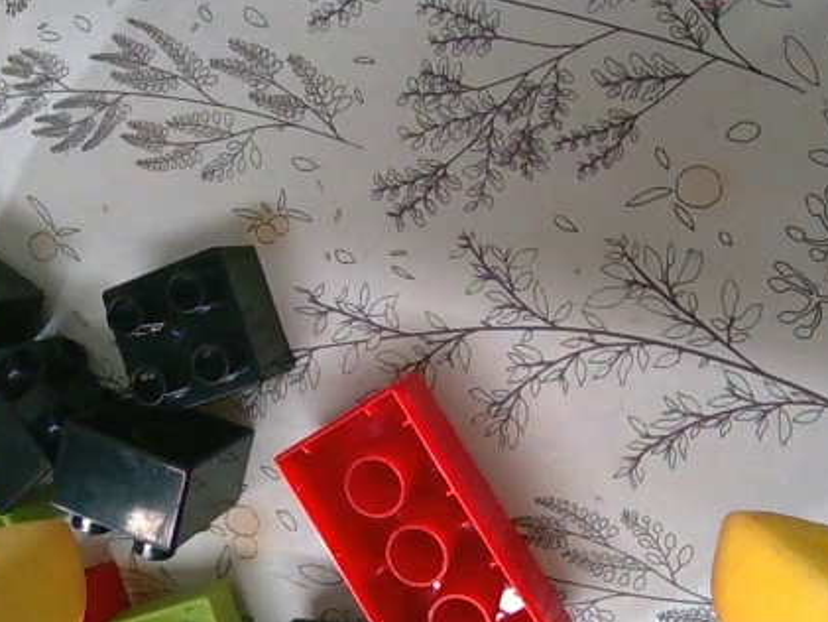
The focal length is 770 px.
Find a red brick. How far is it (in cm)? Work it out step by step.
Position in the image: (423, 548)
Opposite edges: (355, 602), (504, 510)
Size in the image = sqrt((504 - 355)**2 + (602 - 510)**2) = 175 px
Actual size ~ 3.6 cm
Distance = focal length * actual size / size in the image = 770 * 3.6 / 175 = 15.8 cm
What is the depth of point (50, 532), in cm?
8.6
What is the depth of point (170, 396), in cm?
16.8
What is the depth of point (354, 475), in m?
0.157
